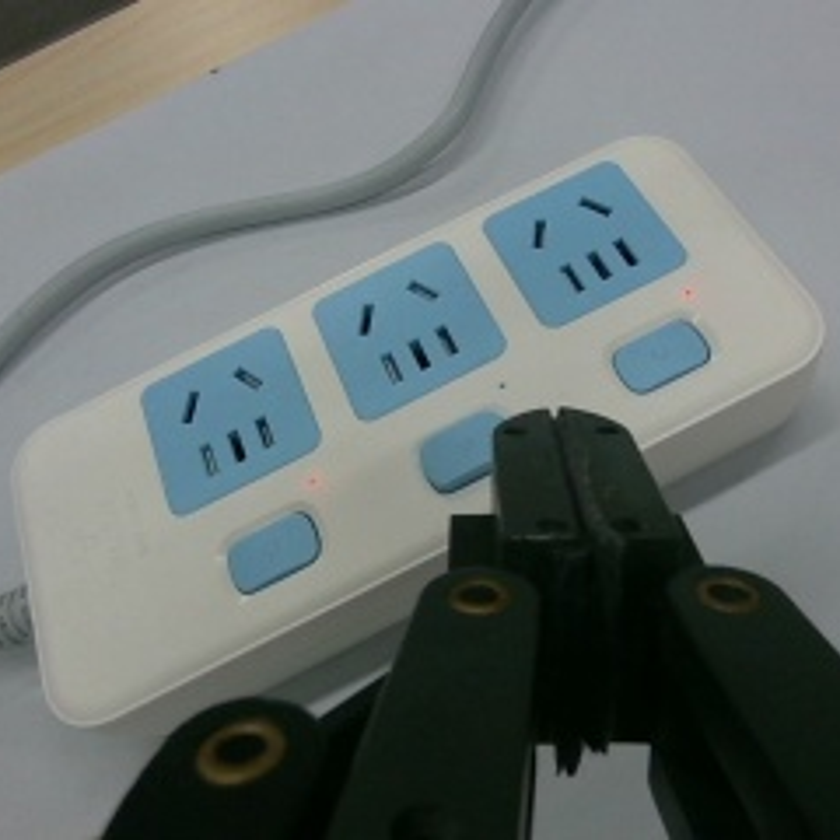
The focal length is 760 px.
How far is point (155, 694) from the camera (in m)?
0.138
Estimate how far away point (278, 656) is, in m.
0.145
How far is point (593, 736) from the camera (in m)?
0.079
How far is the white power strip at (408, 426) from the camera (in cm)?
15.1
